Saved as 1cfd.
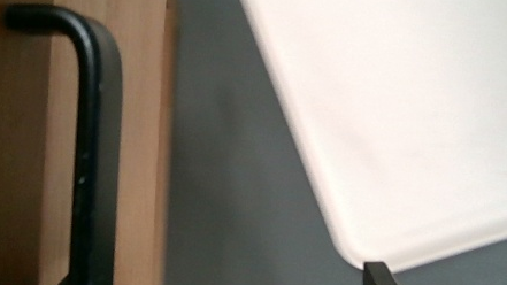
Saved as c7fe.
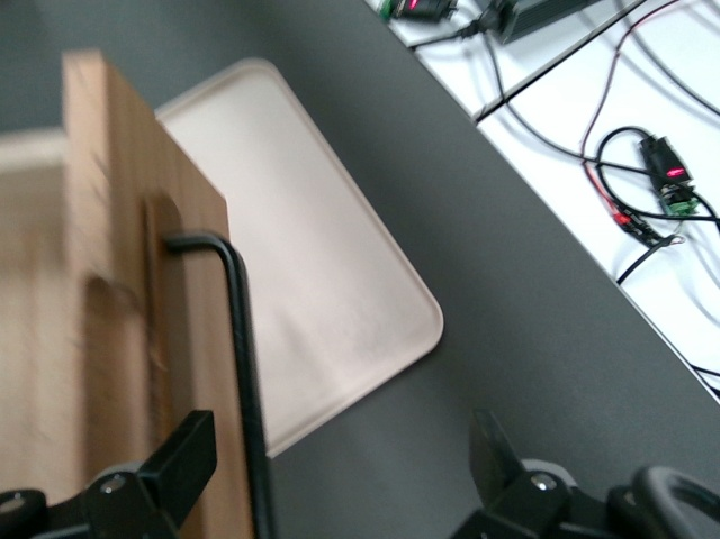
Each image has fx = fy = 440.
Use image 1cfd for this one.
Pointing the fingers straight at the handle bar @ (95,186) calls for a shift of 3.3 cm to the left and 3.9 cm up.
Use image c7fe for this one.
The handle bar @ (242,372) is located 4.7 cm from the end effector's fingertips.
